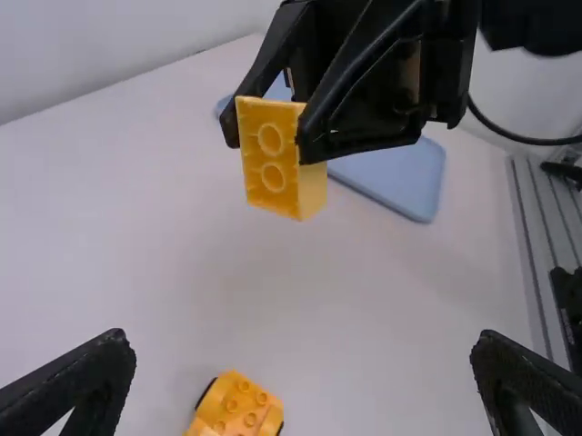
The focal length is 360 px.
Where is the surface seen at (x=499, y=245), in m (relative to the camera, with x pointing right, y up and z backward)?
(0.311, -0.038, -0.546)

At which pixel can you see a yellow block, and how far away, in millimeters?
(273,165), 132 millimeters

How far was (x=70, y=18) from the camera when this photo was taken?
0.446 m

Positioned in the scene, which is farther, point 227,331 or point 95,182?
point 95,182

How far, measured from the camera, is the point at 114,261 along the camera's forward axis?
1.069 feet

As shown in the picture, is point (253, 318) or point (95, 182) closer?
point (253, 318)

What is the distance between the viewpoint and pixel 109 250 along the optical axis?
1.092ft

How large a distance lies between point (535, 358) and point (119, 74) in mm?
649

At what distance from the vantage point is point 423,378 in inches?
13.44

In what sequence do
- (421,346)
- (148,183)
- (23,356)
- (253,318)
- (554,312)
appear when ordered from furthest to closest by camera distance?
(554,312) > (148,183) > (421,346) > (253,318) > (23,356)

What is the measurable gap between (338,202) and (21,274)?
0.357 m

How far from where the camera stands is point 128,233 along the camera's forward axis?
352 millimetres

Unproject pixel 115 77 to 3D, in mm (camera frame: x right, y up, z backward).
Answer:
(-291, 228, -557)

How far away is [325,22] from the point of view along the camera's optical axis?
168mm

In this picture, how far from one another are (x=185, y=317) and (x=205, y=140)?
10.87 inches

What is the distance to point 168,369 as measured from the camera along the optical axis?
0.905 feet

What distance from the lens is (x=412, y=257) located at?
461 mm

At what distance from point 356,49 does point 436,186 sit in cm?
51.5
